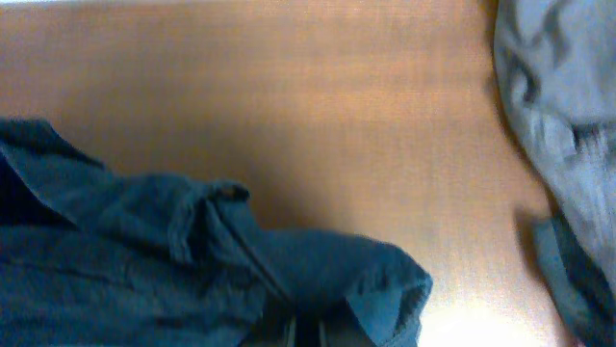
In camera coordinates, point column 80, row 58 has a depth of 34.7 cm.
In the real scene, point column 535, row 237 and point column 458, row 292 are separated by 8.7 cm, point to point.
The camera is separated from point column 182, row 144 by 32.6 cm.
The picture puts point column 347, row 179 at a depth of 31.0 cm.
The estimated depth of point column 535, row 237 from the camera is 28.5 cm.
